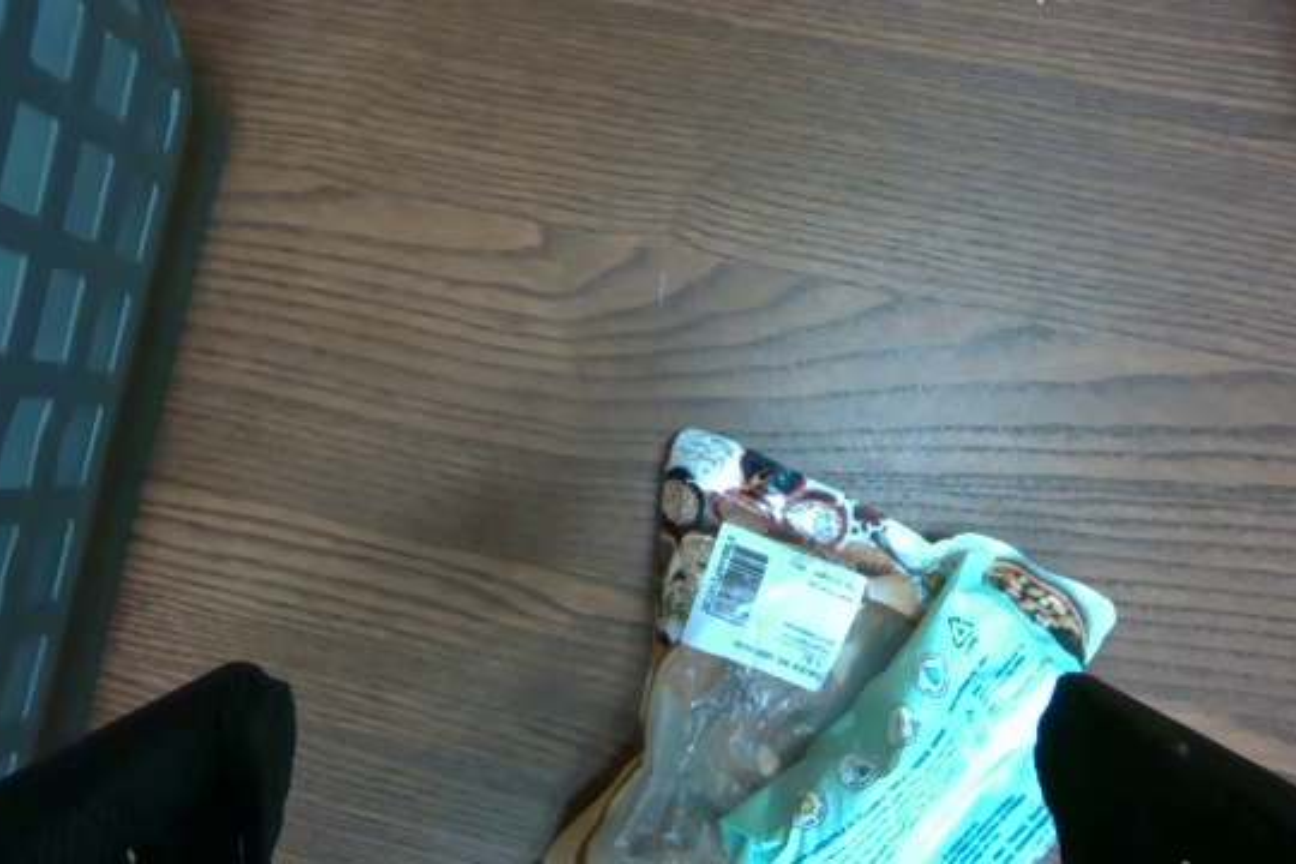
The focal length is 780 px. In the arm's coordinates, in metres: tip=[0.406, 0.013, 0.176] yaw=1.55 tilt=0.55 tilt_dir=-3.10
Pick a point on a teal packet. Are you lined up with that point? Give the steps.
Teal packet: at (910, 788)
Spot straight below the gripper: (672, 587)
Gap right in the image ≈ 0.069 m
Gap up in the image ≈ -0.055 m
Image right, in the arm's axes = (cos(yaw), sin(yaw)) = (cos(1.55), sin(1.55)) = (0.021, 1.000)
Image up, in the arm's axes = (-sin(yaw), cos(yaw)) = (-1.000, 0.021)
Move = gap right × image right + gap up × image up = 0.069 × (0.021, 1.000) + (-0.055) × (-1.000, 0.021) = (0.056, 0.068) m
New position = tip + move = (0.406, 0.013) + (0.056, 0.068) = (0.462, 0.081) m
Length of the move = √(0.056² + 0.068²) = 0.088 m
Lined up (within 0.02 m)? 0.088 ≥ 0.02, so no
